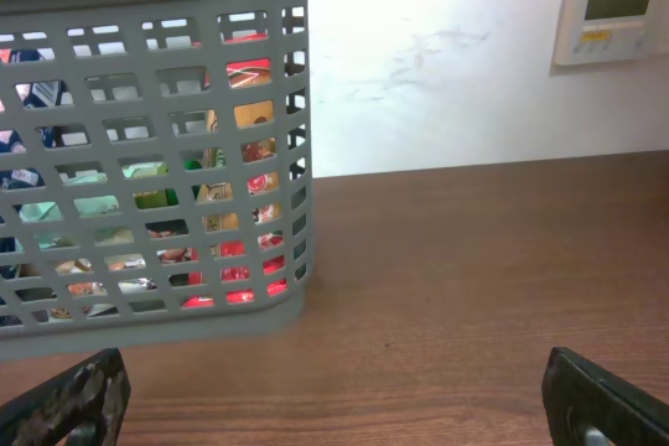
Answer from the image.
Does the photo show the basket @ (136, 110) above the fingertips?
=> yes
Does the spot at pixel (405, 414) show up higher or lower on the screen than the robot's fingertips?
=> lower
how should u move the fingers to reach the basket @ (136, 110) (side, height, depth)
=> 0.113 metres left, 0.035 metres up, 0.155 metres forward
